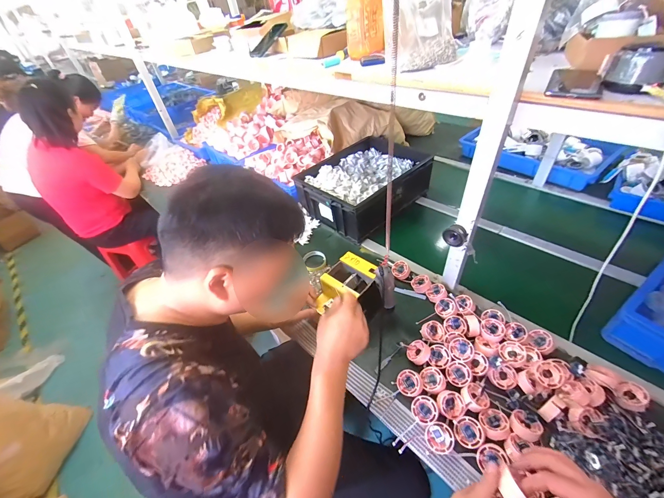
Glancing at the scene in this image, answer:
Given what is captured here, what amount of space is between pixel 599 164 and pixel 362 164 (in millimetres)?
975

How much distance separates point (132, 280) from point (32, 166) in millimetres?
1364

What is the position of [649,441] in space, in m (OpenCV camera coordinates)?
(0.612, 0.372, 0.554)

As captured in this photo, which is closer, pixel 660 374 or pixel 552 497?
pixel 552 497

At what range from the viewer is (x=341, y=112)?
4.338 ft

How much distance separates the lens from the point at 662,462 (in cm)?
53.1

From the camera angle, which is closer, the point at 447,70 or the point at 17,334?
the point at 447,70

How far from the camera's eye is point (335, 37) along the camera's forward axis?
87.0cm

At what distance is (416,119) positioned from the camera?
1.630 meters

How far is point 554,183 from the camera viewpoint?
1185mm

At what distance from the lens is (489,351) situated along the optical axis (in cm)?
68.8

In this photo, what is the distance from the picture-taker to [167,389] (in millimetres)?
380

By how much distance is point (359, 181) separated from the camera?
3.642ft

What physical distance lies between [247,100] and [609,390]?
80.63 inches

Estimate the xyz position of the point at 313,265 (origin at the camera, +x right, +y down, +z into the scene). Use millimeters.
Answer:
(-63, 58, 1010)

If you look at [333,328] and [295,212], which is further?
[333,328]

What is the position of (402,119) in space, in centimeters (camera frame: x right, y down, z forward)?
(41.1, -75.3, 166.5)

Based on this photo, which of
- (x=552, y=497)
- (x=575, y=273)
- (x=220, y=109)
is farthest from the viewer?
(x=220, y=109)

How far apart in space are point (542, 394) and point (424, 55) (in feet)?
2.643

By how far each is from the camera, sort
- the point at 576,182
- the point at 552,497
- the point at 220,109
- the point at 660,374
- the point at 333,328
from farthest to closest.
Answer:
the point at 220,109 > the point at 576,182 > the point at 660,374 > the point at 333,328 > the point at 552,497

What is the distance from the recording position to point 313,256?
39.78 inches

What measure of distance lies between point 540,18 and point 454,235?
41.7 centimetres

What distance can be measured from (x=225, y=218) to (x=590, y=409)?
2.562 ft
